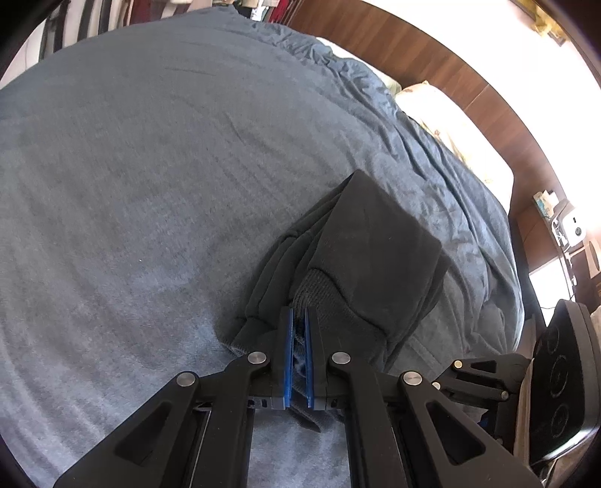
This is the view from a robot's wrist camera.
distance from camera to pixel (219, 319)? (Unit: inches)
It's roughly 6.8 inches from the lens.
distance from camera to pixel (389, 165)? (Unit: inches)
It's roughly 16.8 inches from the lens.
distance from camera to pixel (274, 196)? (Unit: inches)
It's roughly 10.0 inches from the lens.
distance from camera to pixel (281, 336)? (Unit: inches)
It's roughly 3.6 inches from the lens.
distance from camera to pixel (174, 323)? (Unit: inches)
It's roughly 6.1 inches from the lens.
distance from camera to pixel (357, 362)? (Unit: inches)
It's roughly 2.9 inches from the lens.
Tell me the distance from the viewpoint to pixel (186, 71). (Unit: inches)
Approximately 12.6 inches.
